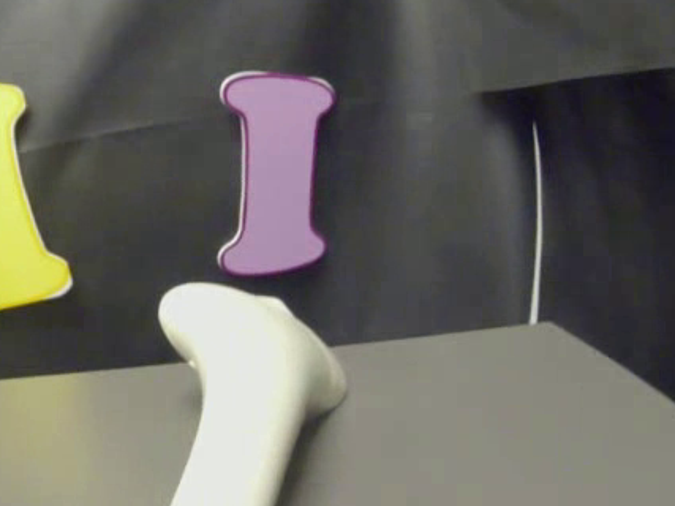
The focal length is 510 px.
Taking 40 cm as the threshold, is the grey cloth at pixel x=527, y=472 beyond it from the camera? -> No
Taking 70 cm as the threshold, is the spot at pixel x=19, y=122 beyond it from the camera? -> No
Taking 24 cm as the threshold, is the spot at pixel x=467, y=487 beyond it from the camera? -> No
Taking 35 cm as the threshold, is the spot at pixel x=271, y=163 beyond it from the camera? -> Yes
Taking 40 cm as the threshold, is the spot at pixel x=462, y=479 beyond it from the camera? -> No
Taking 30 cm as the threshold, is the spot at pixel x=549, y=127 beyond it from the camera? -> Yes
